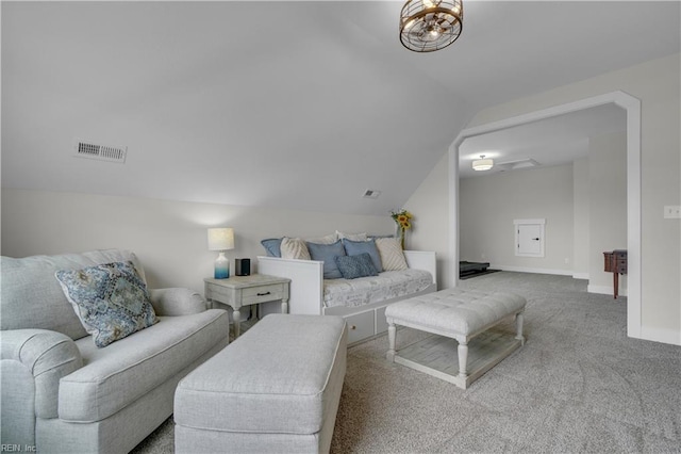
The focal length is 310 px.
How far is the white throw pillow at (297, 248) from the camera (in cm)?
299.8
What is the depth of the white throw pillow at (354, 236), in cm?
382.4
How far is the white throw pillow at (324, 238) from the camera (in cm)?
361.8
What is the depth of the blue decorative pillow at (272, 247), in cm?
310.9
